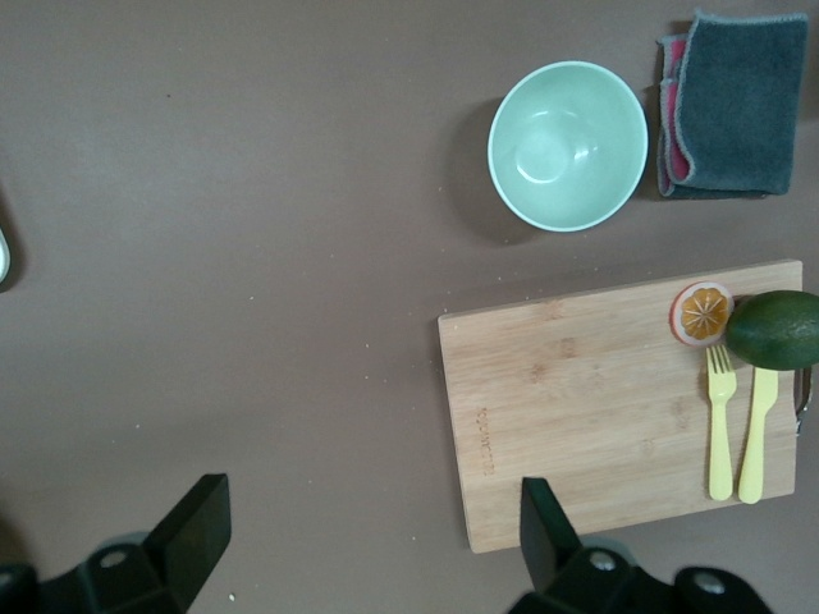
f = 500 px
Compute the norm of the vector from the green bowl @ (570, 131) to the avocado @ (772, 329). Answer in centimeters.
22.5 cm.

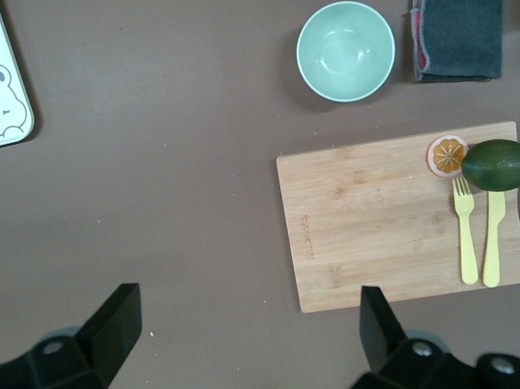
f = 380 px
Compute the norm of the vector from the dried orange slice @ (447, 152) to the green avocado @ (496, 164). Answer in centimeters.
6.4 cm.

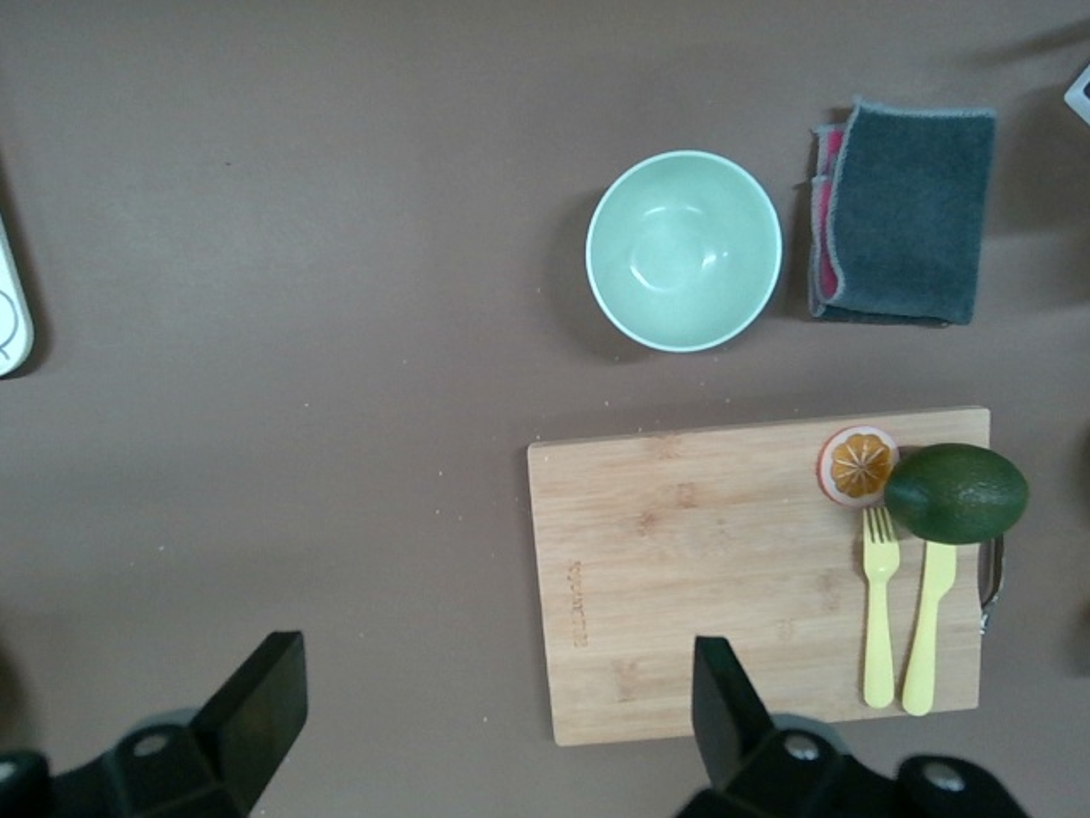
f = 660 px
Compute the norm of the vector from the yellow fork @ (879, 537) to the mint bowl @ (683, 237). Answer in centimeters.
25.4 cm.

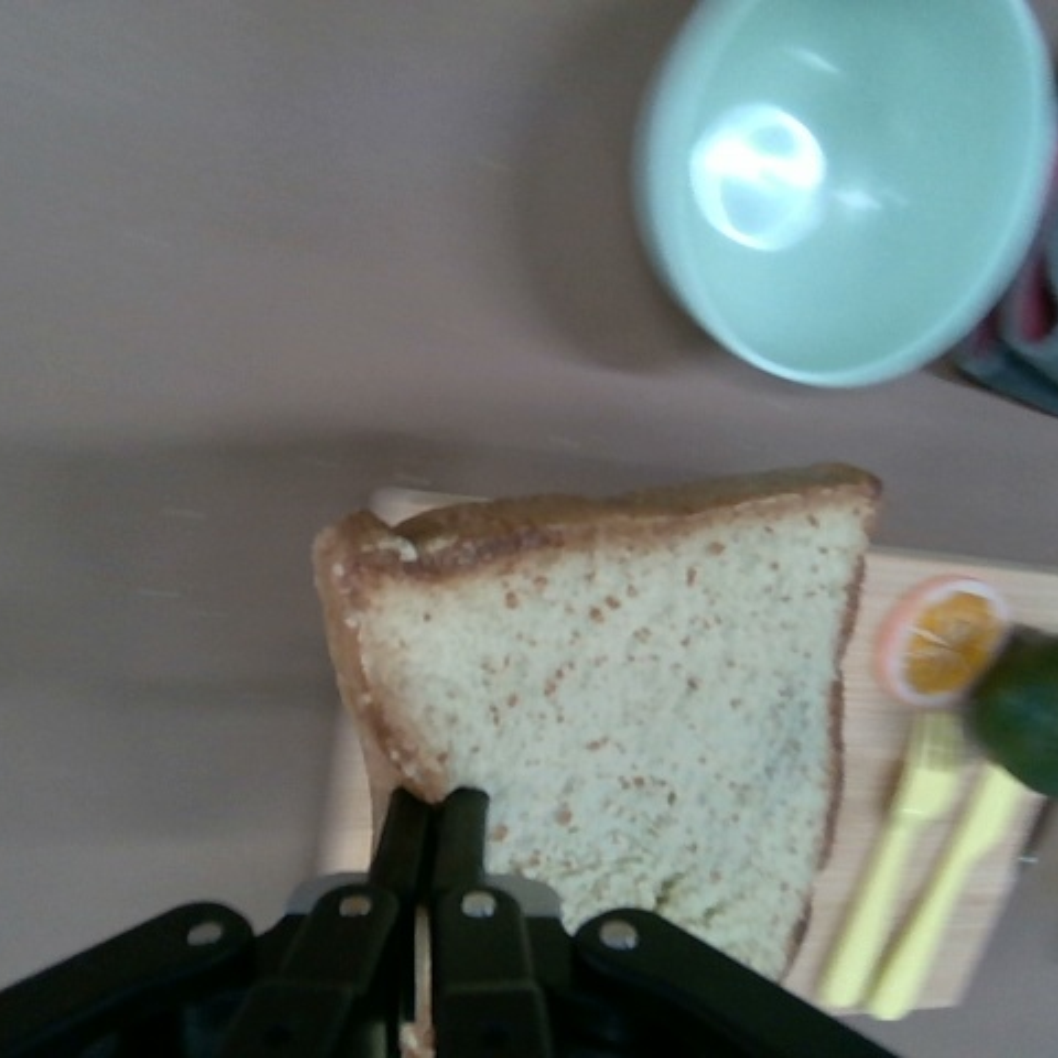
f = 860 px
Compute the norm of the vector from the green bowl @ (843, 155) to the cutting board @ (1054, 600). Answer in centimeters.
21.2 cm.

